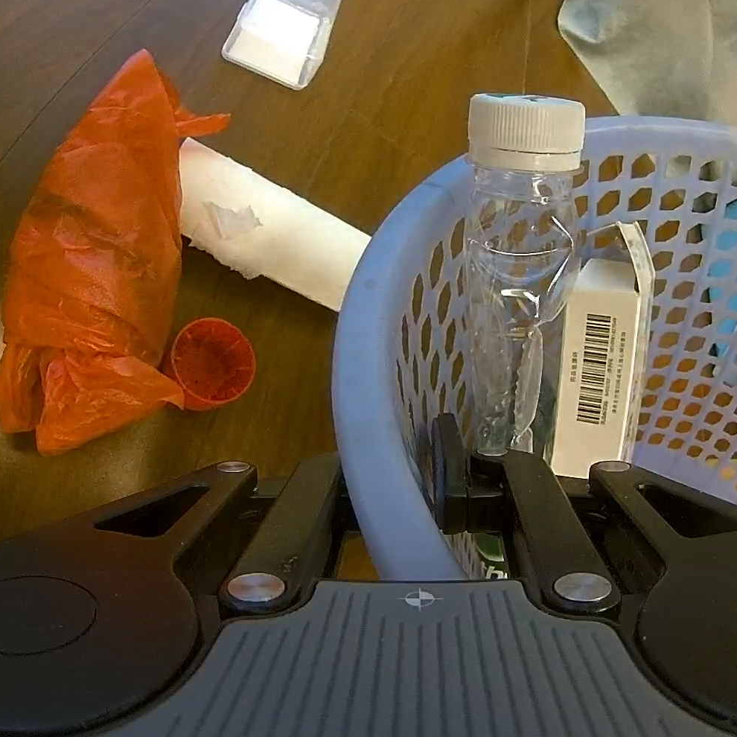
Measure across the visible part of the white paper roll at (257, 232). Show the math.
Real size ≈ 4.3 cm
Endpoints: (236, 270), (282, 188)
Size in the image = sqrt((282 - 236)^2 + (270 - 188)^2) = 94 px
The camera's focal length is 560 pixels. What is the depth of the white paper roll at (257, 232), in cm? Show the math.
Depth = focal length * real size / size in the image = 560 * 4.3 / 94 = 25.6 cm
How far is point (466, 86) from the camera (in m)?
0.433
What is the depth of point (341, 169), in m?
0.313
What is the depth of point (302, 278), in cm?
25.8
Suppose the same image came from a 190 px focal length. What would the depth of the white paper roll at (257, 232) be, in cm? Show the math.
Depth = focal length * real size / size in the image = 190 * 4.3 / 94 = 8.7 cm
